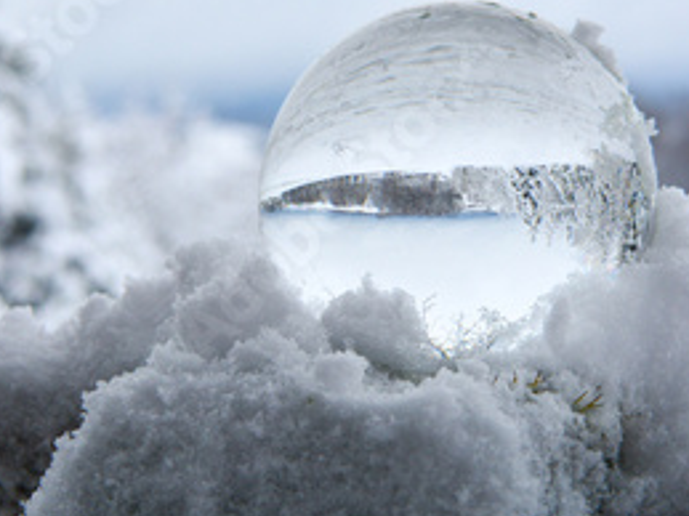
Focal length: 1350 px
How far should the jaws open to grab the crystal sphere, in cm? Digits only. 7.9
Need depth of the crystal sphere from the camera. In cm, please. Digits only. 27.2
